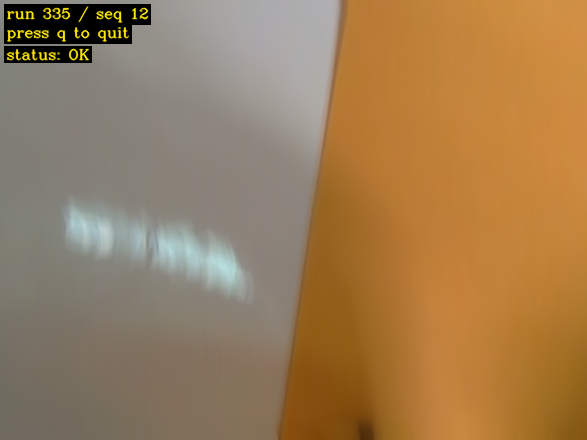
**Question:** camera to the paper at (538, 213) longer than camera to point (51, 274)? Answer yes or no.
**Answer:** Yes

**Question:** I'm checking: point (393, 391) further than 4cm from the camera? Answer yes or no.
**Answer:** Yes

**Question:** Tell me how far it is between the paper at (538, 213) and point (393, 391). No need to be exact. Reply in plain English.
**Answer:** The distance from the paper at (538, 213) to point (393, 391) is 4cm.

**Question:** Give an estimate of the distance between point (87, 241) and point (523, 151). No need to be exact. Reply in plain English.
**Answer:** The distance of point (87, 241) from point (523, 151) is about 7cm.

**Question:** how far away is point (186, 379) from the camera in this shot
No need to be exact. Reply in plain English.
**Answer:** By my estimate, point (186, 379) is 8cm from the camera.

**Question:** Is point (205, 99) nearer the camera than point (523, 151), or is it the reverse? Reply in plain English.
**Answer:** In this photo, of point (205, 99) and point (523, 151), the one closer to the camera is point (205, 99).

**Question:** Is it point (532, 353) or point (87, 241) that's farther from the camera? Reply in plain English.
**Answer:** Checking point (532, 353) against point (87, 241), the farther from the camera turns out to be point (532, 353).

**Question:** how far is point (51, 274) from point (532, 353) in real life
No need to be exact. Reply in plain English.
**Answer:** Measured in 3D, the distance from point (532, 353) to point (51, 274) is 8cm.

